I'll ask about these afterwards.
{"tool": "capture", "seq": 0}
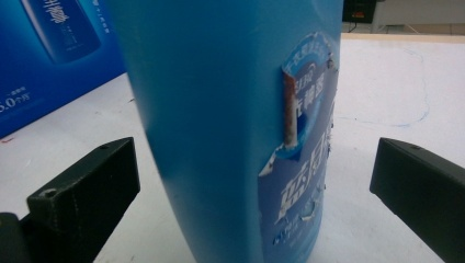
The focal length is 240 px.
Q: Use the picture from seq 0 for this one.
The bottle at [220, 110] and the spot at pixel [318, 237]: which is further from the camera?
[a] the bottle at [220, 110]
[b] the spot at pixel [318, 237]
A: b
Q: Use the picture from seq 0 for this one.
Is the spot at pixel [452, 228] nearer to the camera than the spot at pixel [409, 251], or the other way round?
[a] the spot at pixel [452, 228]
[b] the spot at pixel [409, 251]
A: a
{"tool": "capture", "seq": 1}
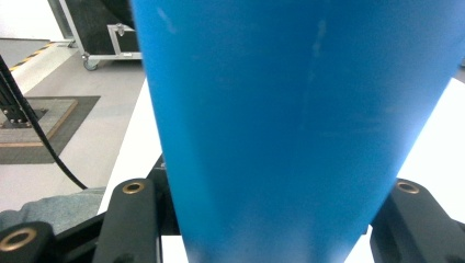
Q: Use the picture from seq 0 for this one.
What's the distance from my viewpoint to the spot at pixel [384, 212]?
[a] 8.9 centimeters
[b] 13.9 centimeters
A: b
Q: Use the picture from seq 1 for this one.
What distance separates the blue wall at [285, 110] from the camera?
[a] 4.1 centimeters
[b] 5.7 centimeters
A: a
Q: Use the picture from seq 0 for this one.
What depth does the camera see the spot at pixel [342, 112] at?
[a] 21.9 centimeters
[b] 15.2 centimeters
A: a
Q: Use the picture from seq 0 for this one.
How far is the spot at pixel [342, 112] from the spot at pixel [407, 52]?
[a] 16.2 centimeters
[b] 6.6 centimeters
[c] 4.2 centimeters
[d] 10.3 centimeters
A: a
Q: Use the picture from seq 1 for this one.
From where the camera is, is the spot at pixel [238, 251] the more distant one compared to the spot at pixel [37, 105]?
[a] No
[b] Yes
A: a
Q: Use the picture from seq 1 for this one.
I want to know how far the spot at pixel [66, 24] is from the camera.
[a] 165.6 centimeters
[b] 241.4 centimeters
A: b
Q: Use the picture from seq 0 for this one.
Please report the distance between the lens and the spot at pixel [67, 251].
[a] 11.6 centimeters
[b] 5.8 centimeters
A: b
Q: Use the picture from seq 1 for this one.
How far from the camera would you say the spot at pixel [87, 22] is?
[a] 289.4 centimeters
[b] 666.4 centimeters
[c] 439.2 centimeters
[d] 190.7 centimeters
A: d
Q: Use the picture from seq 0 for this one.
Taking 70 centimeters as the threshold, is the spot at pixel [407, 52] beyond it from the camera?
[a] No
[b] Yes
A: a
